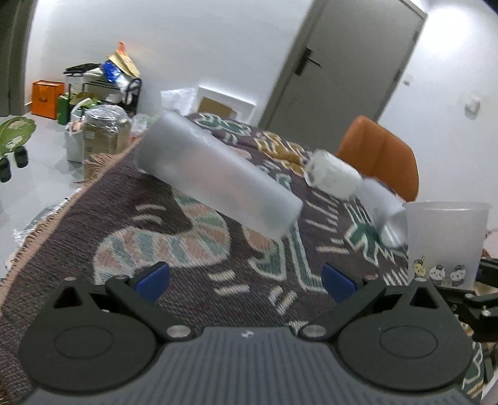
is the frosted cup @ (x=180, y=154) thinner than 30 mm across
Answer in JSON. Answer: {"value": false}
How far is the frosted cup @ (x=180, y=154) from me, looking through this camera? Report lengths in millimeters. Answer in JSON. Answer: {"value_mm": 224}
the depth at the patterned cloth? Report lengths in millimeters. Answer in JSON. Answer: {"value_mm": 204}
